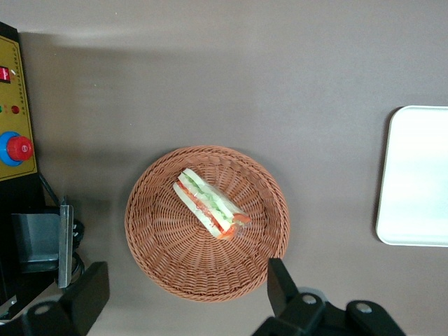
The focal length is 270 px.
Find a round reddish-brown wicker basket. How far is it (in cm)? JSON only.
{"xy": [160, 245], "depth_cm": 53.3}
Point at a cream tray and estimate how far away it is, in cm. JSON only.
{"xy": [420, 182], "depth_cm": 51.2}
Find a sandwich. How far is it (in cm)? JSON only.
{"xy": [209, 204], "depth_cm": 42.4}
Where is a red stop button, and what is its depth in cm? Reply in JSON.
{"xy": [15, 139], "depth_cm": 44.5}
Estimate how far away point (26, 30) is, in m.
0.483
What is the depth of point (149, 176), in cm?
46.1
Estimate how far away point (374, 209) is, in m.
0.526
